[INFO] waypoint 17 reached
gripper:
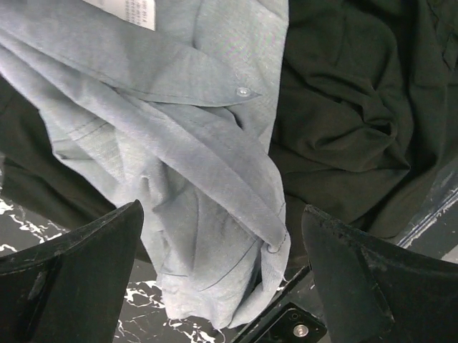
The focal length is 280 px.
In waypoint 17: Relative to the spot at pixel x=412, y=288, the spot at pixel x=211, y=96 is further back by 16.5 cm.
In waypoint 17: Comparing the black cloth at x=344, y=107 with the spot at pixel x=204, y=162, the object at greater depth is the black cloth at x=344, y=107.
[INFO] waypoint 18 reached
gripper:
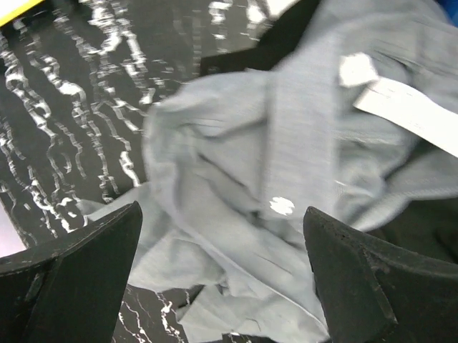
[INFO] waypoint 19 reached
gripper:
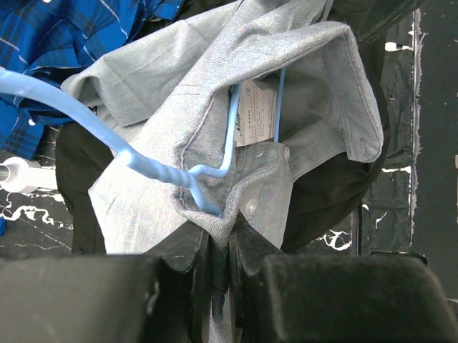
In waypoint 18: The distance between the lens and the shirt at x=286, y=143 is 19.3 cm.
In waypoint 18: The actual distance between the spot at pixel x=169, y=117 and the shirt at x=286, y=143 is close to 9.7 cm.
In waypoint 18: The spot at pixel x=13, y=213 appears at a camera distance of 39.9 cm.
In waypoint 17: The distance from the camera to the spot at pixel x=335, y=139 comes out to 25.8 cm.
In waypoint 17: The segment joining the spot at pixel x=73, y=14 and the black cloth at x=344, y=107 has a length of 22.6 cm.
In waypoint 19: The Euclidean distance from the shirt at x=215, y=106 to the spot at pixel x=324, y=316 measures 9.9 cm.
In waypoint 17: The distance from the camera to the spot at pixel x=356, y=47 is 26.5 cm.
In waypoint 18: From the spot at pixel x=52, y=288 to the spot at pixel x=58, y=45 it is 36.5 cm.
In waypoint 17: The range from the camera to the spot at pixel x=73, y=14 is 18.4 cm.
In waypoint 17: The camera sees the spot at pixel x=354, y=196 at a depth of 27.5 cm.
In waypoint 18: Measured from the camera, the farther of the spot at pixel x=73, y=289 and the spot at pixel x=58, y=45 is the spot at pixel x=58, y=45.
